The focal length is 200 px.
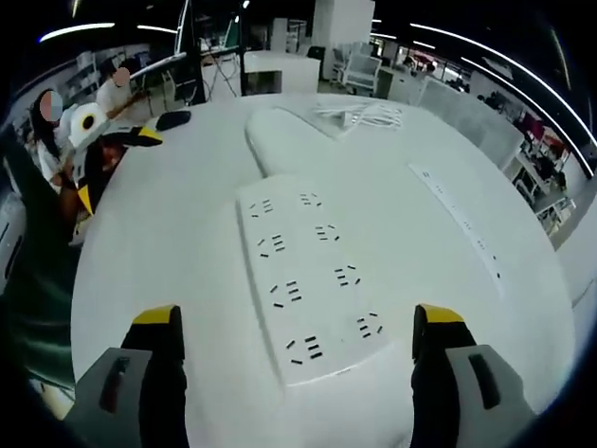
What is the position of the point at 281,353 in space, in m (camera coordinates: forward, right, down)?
(0.120, -0.012, 0.091)

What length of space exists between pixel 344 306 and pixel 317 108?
0.41 metres

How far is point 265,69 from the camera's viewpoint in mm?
1498

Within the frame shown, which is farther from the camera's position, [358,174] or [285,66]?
[285,66]

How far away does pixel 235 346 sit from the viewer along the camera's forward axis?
0.14m

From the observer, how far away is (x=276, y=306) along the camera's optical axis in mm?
141

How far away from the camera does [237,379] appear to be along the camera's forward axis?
0.12 metres

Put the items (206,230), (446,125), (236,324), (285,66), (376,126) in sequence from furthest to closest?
(285,66) > (446,125) > (376,126) > (206,230) > (236,324)

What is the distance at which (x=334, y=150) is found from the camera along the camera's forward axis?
32.7cm

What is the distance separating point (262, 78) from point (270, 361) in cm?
219.8

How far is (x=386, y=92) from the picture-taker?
221.8 cm

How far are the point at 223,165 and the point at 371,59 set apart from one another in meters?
2.84

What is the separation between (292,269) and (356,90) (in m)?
3.05

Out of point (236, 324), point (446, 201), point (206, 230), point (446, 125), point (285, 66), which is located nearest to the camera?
point (236, 324)

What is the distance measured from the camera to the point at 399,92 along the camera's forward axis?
200.0 centimetres

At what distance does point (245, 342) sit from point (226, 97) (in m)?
1.96

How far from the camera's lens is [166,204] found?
0.752ft

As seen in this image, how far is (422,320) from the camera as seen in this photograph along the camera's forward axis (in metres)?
0.08

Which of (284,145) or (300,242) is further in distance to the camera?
(284,145)

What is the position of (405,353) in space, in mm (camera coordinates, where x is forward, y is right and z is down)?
(135, 97, 118)

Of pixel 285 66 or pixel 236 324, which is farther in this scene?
pixel 285 66

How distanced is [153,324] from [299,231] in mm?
138

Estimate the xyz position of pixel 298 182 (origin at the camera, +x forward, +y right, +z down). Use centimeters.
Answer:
(22.4, -0.1, -4.7)
